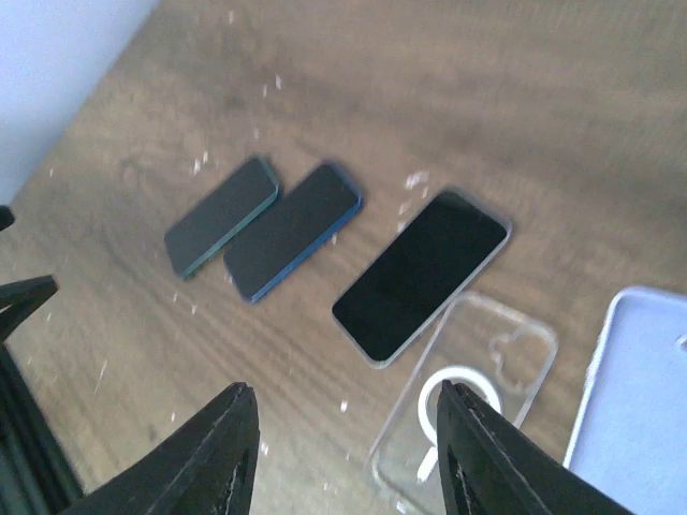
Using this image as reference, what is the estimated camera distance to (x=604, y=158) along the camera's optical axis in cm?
30.6

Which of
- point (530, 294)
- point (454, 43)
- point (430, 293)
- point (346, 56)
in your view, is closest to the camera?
point (530, 294)

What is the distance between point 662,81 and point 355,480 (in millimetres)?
371

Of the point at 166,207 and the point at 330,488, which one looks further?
the point at 166,207

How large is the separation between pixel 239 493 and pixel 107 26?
87.3 cm

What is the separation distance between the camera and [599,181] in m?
0.30

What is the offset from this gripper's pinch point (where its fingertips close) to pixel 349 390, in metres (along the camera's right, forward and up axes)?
(0.005, 0.231, -0.069)

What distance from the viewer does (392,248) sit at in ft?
1.13

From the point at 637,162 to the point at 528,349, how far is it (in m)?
0.15

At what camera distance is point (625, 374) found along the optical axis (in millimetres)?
252

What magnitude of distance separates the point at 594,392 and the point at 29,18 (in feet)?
2.87

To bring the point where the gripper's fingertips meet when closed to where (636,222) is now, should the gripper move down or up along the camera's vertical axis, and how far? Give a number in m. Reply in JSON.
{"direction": "up", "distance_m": 0.058}

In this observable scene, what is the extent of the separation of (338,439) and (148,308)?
0.26 metres

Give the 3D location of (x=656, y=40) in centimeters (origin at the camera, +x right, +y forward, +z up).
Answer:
(24.4, 32.1, 16.8)

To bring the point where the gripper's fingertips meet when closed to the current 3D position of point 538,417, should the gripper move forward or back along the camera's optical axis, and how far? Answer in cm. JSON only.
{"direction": "forward", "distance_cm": 17.1}

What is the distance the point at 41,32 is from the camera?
66.2cm

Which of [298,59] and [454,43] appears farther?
[298,59]

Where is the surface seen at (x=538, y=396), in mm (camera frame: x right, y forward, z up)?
(128, 270, -90)

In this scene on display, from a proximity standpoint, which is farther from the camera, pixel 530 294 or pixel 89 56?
pixel 89 56

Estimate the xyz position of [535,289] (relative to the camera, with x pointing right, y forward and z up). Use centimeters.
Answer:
(13.7, 29.4, -2.2)

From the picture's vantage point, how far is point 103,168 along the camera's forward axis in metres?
0.59

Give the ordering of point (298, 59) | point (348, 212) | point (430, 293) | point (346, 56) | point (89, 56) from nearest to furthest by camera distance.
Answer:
1. point (430, 293)
2. point (348, 212)
3. point (346, 56)
4. point (298, 59)
5. point (89, 56)

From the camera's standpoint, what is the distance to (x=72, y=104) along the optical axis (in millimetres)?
734

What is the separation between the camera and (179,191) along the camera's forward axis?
1.645ft

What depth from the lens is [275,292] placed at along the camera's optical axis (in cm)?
38.9

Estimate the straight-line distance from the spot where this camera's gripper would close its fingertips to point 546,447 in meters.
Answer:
0.22

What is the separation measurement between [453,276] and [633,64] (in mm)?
217
